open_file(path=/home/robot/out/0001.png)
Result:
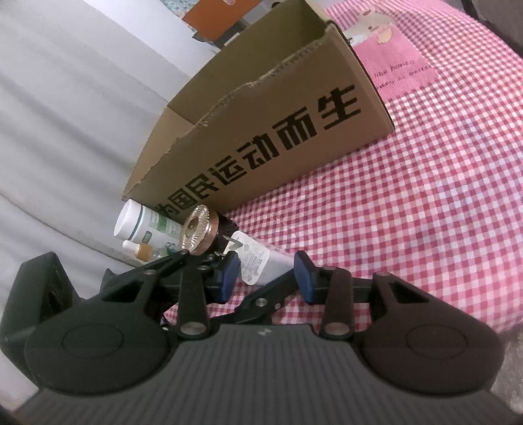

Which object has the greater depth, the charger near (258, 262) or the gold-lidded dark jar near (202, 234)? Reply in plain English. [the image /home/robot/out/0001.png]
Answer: The more distant is the gold-lidded dark jar.
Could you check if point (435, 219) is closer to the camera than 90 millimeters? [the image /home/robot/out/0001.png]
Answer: No.
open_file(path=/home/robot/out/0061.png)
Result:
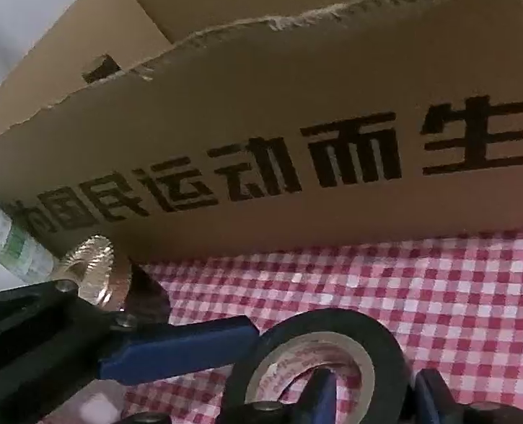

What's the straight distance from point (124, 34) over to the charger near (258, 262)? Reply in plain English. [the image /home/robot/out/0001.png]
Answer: I get 1611 millimeters.
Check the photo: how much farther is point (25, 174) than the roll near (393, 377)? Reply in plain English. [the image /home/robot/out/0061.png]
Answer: Depth difference is 109 millimeters.
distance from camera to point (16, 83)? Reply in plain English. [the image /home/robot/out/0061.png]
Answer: Close to 322 millimeters.
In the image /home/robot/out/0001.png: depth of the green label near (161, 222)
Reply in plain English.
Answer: Somewhere near 285 millimeters.
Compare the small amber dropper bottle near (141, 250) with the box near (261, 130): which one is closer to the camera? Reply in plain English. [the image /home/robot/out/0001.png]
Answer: The box is nearer.
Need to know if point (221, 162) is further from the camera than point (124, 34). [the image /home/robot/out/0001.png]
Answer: No.
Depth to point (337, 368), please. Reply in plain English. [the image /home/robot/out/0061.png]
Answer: It's about 163 millimeters away.
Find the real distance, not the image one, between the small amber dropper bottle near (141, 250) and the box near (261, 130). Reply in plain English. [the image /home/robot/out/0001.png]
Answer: I'd say 186 millimeters.
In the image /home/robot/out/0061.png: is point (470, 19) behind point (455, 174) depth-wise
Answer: No.
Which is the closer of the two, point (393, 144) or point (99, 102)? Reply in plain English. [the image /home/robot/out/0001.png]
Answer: Looks like point (393, 144).
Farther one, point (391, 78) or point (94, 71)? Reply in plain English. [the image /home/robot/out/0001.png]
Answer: I think point (94, 71).
